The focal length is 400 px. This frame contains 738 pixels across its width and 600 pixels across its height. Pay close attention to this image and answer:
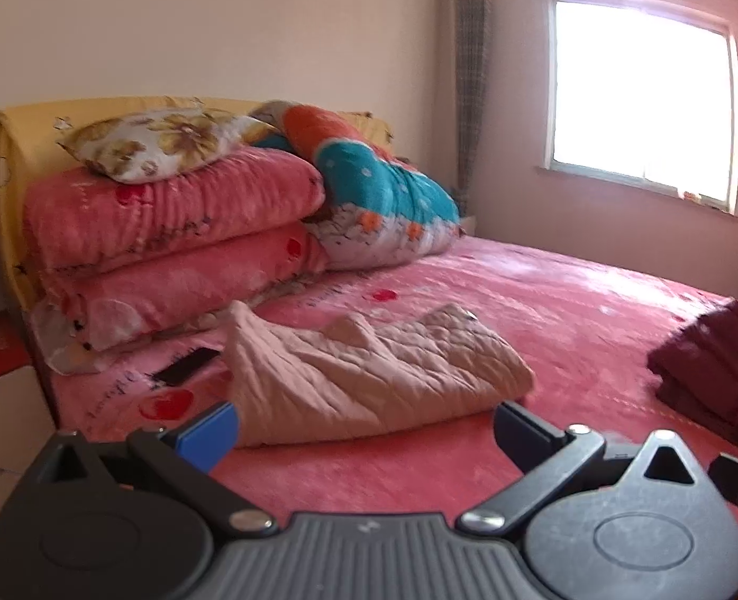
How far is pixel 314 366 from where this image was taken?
1.683 ft

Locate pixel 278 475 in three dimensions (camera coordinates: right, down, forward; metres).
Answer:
(-0.097, 0.187, 0.386)

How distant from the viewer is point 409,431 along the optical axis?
480mm

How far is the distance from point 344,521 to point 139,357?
26.49 inches

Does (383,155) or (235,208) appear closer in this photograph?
(235,208)

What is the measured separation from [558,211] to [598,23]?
1388 millimetres

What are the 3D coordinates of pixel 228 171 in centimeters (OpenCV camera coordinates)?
(-26.4, -24.4, 68.7)

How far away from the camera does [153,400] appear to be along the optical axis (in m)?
0.486

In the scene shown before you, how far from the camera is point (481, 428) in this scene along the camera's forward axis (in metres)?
0.490

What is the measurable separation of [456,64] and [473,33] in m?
0.269

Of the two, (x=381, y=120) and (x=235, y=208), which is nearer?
(x=235, y=208)

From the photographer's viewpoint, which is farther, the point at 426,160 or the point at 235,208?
the point at 426,160

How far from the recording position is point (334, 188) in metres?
0.932

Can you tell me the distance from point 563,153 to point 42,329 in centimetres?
271.5

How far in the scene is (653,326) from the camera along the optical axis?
0.798 metres

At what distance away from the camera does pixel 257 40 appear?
4.030ft

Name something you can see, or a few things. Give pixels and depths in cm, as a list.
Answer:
- black phone [185,367]: 58.5 cm
- teal-orange blanket [381,206]: 97.5 cm
- beige quilted garment [370,375]: 49.3 cm
- pink bed [571,301]: 94.9 cm
- floral pillow [158,143]: 56.8 cm

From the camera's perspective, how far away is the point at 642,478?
0.063m
